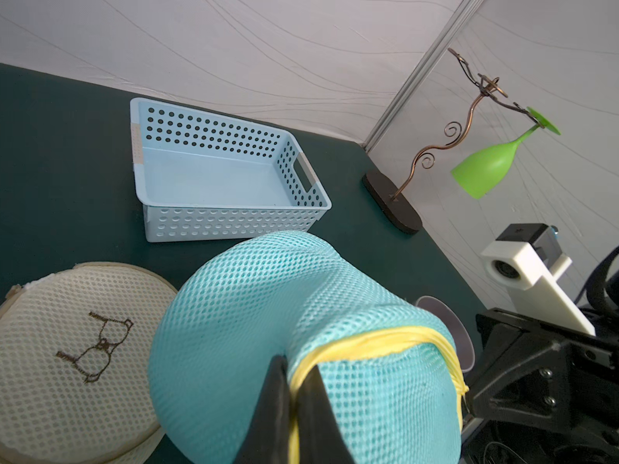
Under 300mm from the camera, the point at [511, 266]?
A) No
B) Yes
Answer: B) Yes
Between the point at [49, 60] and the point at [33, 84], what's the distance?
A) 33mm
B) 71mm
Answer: B) 71mm
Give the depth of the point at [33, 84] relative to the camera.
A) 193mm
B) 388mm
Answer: B) 388mm
